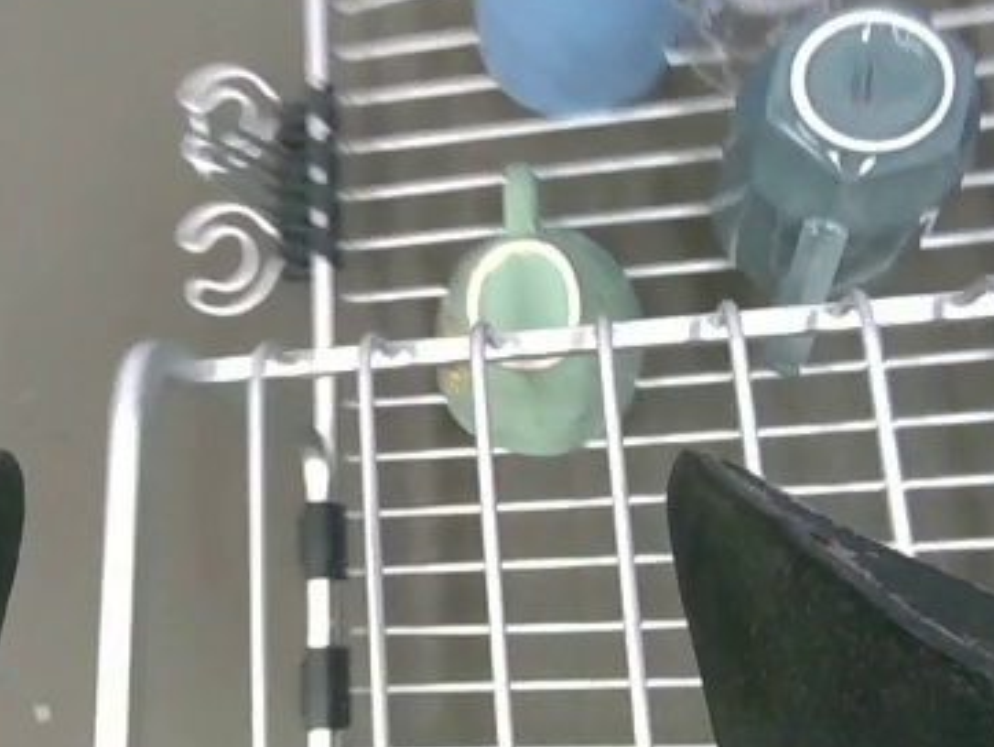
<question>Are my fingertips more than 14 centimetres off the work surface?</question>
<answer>Yes.</answer>
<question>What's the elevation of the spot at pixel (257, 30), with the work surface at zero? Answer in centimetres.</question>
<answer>0.0 centimetres.</answer>
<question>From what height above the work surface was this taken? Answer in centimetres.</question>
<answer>48.6 centimetres.</answer>
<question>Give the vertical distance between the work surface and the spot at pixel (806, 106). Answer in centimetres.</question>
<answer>15.5 centimetres.</answer>
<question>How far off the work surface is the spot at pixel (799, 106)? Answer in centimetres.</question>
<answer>15.5 centimetres.</answer>
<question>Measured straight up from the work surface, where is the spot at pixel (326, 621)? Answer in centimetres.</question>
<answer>8.0 centimetres.</answer>
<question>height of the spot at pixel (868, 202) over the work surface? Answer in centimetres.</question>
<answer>13.6 centimetres.</answer>
